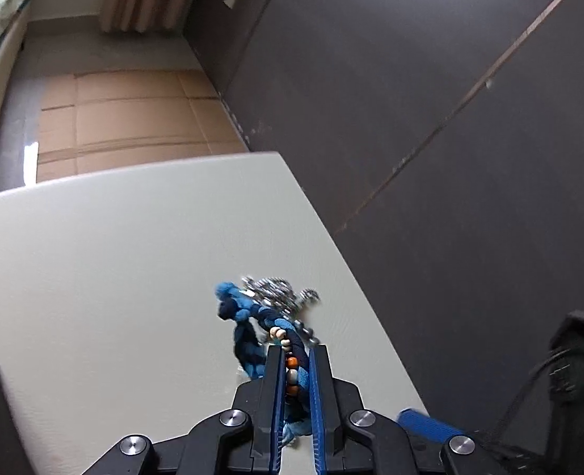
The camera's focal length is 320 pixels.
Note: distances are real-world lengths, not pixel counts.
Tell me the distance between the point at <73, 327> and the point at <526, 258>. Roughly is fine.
617 mm
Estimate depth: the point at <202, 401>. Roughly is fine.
193 mm
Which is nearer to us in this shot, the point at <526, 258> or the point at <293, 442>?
the point at <293, 442>
